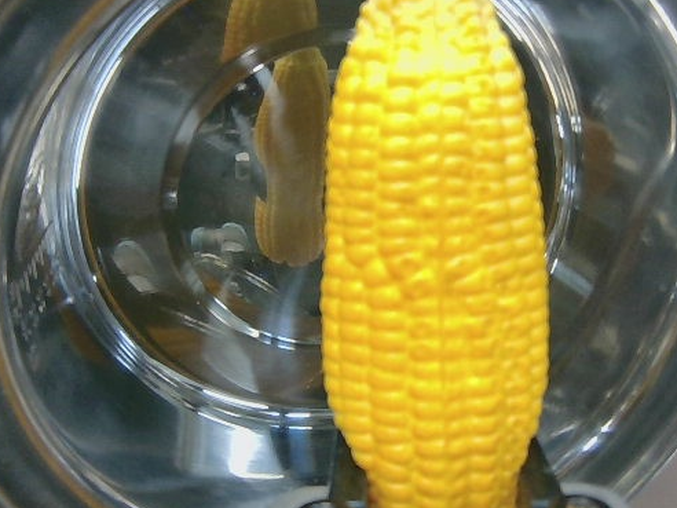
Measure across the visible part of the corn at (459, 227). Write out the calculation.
True size ~ 4.2 cm
Endpoints: (325, 227), (544, 227)
Size in the image = 544 - 325 = 219 px
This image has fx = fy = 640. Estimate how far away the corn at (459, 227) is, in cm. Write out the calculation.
Distance from the camera = focal length * true size / size in the image = 640 * 4.2 / 219 = 12.3 cm
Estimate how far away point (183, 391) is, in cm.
25.1
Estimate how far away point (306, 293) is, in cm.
26.5
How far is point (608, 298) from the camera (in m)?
0.243
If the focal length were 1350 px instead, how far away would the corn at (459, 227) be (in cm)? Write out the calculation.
Distance from the camera = focal length * true size / size in the image = 1350 * 4.2 / 219 = 25.9 cm
